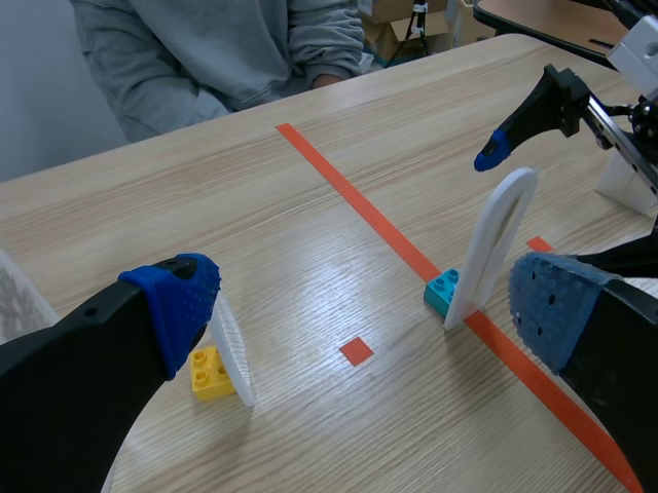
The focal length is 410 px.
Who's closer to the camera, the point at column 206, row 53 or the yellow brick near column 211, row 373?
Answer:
The yellow brick near column 211, row 373.
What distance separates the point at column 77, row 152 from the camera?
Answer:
1.096m.
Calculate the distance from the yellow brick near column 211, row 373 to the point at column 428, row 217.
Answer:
0.259m.
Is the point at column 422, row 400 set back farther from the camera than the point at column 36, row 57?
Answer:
No.
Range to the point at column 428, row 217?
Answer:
0.420m.
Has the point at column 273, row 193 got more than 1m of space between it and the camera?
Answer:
No.
